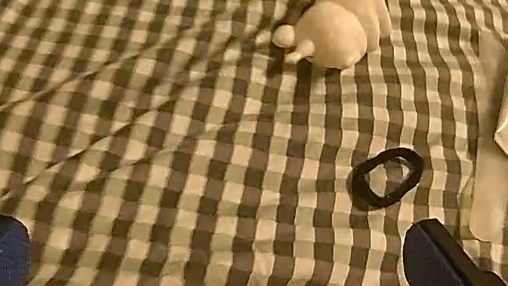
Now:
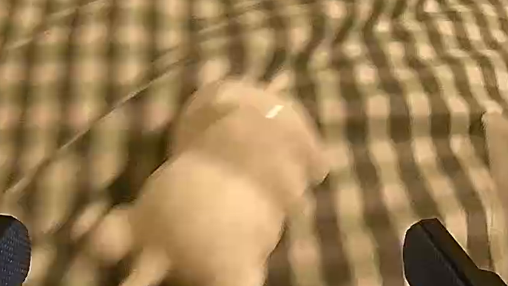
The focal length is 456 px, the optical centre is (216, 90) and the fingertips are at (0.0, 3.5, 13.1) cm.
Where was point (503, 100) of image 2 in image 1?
[495, 31]
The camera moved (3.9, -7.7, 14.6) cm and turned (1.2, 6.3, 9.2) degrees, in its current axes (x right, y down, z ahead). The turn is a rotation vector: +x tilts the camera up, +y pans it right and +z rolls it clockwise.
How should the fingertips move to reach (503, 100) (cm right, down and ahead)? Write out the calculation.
Same point in image 1: (495, 31)
Lens distortion: too large to triangulate
Depth ≈ 18.4 cm
Right of the camera ≈ 13.5 cm
Down from the camera ≈ 0.4 cm
From the fingertips = (right, down, depth) - fingertips = (13.5, 0.4, 18.4) - (0.0, 3.5, 13.1) = (13.5, -3.1, 5.3) cm
Would the fingertips close on that exact spot? no
